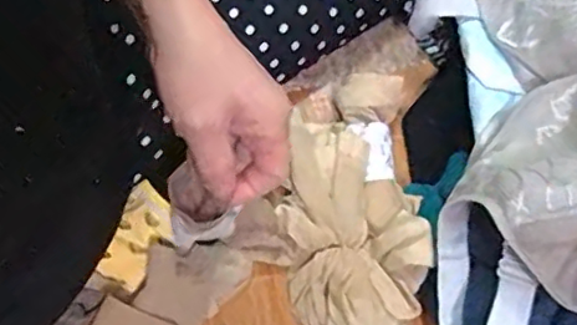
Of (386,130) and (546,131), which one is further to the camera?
(386,130)

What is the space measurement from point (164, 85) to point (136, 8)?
0.05 meters

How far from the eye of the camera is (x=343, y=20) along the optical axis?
2.041 ft

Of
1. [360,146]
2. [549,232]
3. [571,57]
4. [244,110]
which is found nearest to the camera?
[244,110]

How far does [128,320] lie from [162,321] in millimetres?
26

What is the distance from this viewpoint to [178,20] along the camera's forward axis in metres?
0.37

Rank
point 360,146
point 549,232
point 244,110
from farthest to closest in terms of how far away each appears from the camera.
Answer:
point 360,146
point 549,232
point 244,110

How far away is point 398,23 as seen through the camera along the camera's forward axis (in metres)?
0.68

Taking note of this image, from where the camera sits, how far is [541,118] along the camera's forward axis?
0.56m

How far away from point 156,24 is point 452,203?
0.29 m

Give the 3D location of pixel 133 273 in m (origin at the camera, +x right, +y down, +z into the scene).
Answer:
(-0.125, 0.089, 0.548)

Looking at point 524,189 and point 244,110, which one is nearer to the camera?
point 244,110

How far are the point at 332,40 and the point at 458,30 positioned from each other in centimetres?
10.7

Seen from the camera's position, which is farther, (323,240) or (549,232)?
(323,240)

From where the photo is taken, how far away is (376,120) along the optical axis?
2.043 ft

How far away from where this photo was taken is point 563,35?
21.64 inches

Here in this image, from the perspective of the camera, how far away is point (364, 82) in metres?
0.63

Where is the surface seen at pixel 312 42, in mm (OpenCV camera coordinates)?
(20, -105, 609)

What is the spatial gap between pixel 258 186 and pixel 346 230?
0.18 meters

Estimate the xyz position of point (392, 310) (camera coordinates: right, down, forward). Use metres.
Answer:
(0.084, 0.122, 0.576)

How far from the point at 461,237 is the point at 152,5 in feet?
1.02

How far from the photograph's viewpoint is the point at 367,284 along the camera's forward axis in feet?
1.86

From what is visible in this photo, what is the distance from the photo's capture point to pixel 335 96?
2.143 ft
